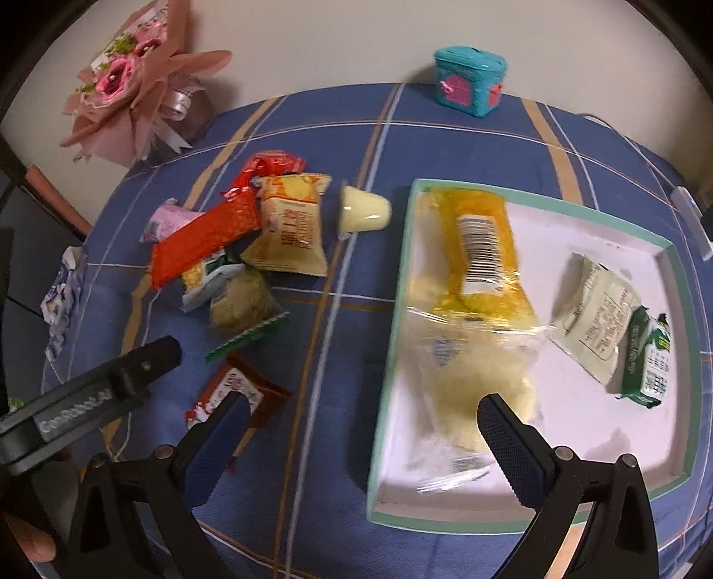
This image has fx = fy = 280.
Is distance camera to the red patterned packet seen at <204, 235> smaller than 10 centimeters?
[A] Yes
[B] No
[B]
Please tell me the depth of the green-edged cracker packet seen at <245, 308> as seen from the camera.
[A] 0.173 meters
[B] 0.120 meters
[A]
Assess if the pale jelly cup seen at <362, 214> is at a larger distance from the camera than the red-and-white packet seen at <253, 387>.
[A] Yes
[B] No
[A]
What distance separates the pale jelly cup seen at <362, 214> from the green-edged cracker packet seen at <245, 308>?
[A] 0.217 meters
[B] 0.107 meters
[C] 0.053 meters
[B]
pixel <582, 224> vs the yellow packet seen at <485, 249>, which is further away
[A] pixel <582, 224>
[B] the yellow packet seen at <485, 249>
[A]
